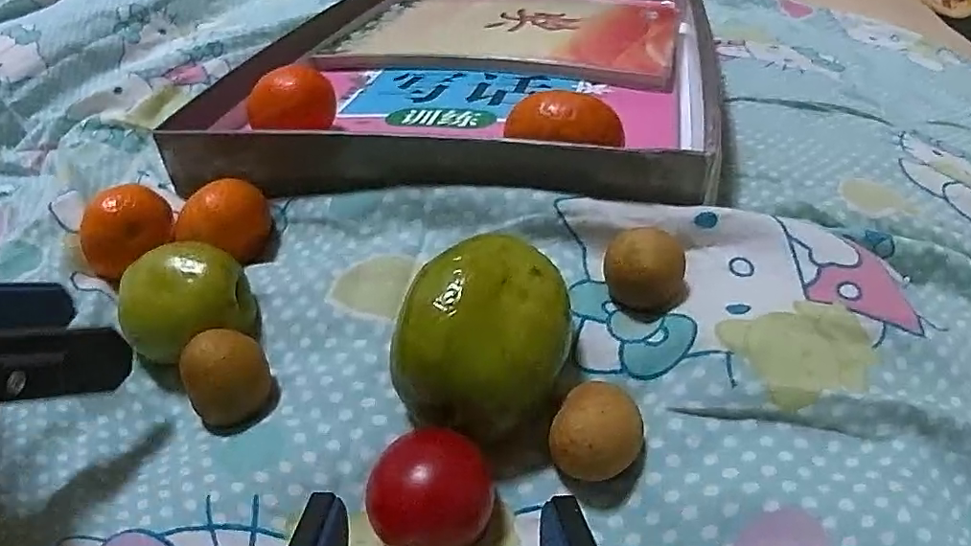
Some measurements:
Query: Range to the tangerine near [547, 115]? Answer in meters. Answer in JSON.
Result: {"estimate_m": 0.178}
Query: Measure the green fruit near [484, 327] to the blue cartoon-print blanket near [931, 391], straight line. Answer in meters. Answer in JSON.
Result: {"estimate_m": 0.124}
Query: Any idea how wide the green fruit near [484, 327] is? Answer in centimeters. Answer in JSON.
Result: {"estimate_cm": 4.0}
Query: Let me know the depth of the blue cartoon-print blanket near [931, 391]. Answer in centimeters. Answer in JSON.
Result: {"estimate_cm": 12.1}
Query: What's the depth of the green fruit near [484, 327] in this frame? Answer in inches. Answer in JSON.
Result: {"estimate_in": 5.2}
